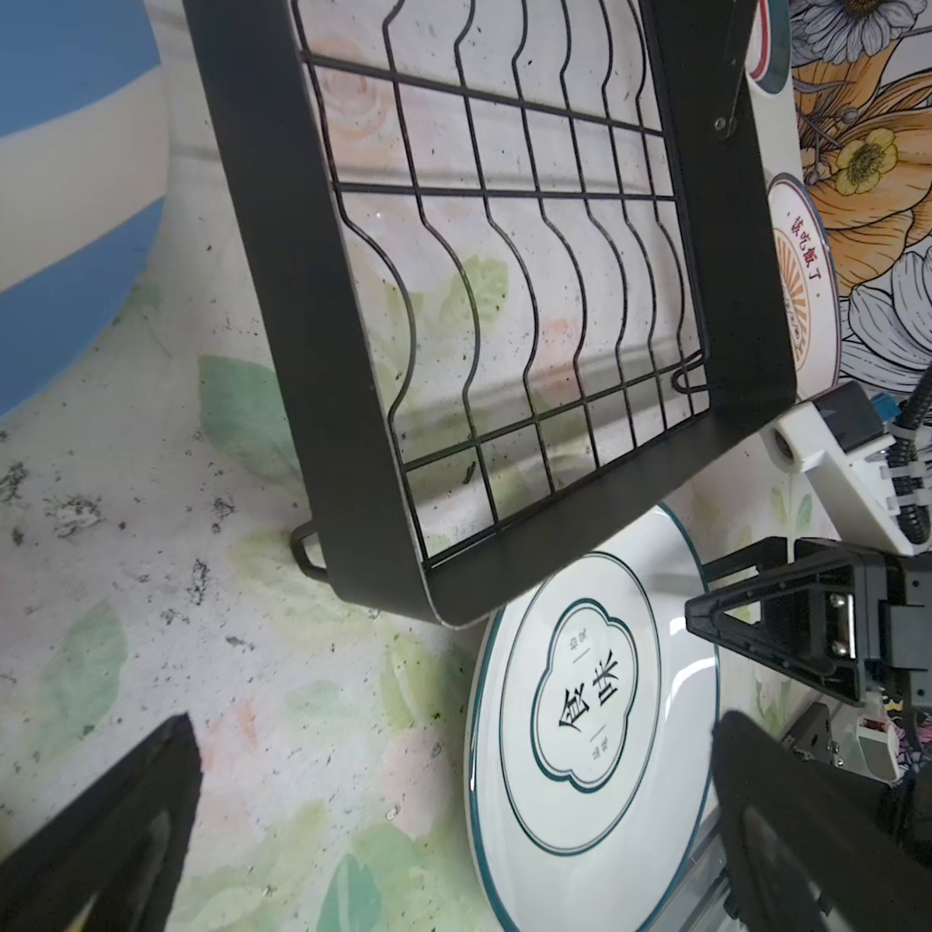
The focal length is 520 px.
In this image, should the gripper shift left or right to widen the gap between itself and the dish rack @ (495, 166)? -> left
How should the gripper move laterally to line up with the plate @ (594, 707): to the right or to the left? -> right
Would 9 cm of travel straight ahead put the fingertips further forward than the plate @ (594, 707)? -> no
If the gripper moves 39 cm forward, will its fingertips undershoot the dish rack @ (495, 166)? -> no
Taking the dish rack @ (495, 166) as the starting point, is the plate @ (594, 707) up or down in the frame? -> down
